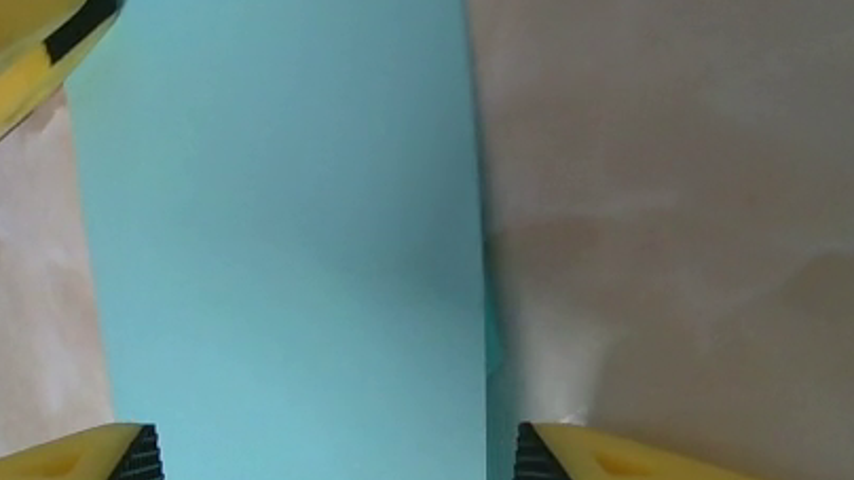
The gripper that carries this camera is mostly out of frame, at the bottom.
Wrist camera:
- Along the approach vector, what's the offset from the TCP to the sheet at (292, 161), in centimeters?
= 4.2
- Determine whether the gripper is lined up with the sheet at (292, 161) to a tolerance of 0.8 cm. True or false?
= false
